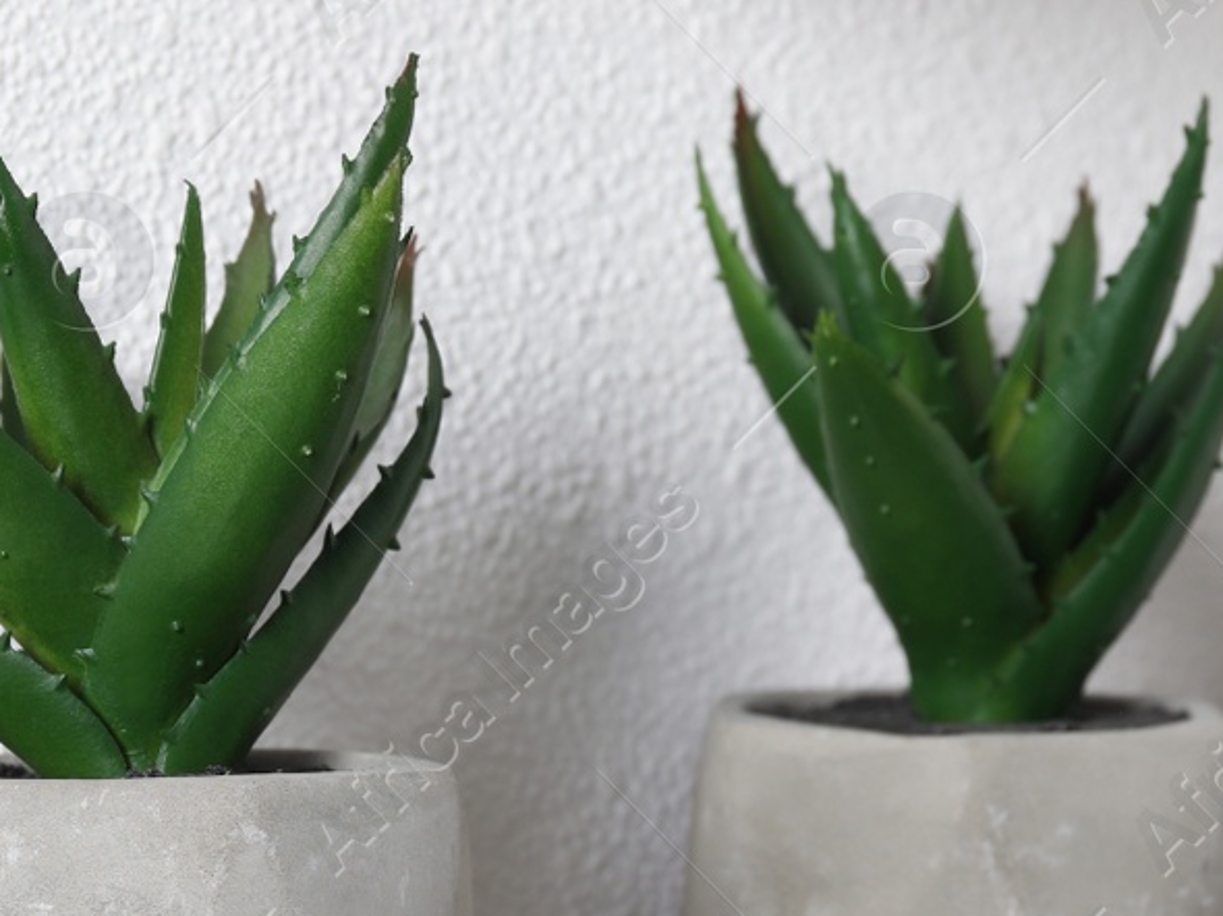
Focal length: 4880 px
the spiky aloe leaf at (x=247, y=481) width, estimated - 0.8 inches
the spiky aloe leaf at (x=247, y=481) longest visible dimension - 3.1 inches
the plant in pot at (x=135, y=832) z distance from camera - 23.6 inches
